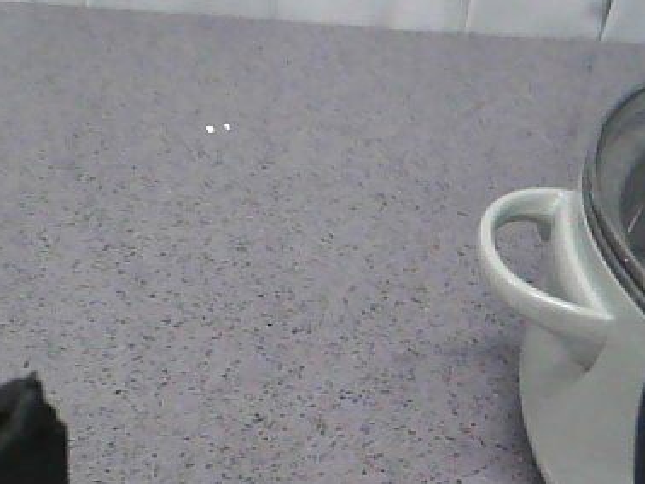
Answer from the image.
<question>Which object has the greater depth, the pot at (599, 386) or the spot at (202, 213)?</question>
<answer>spot at (202, 213)</answer>
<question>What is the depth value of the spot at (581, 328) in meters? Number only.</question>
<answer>0.269</answer>
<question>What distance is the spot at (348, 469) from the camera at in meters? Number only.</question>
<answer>0.363</answer>
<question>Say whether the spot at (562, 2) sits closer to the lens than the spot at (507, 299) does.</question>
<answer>nope</answer>
